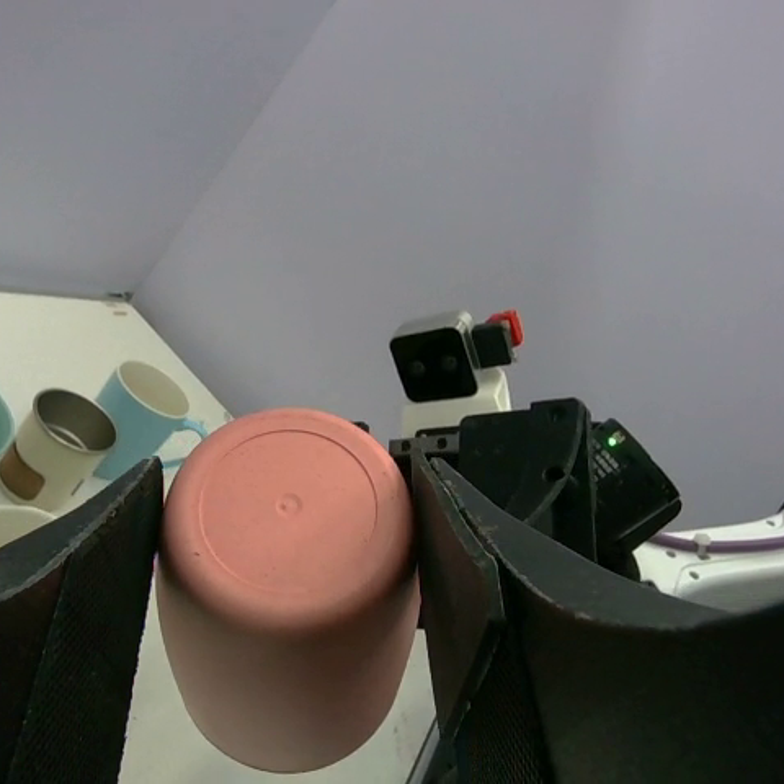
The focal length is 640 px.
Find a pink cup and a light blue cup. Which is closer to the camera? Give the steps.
Pink cup: pixel (288, 596), depth ≈ 12.3 cm
Light blue cup: pixel (146, 404), depth ≈ 59.0 cm
Compare the depths: 12.3 < 59.0
Closer: pink cup
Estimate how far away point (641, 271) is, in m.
0.754
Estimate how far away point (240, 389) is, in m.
0.978
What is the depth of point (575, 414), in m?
0.276
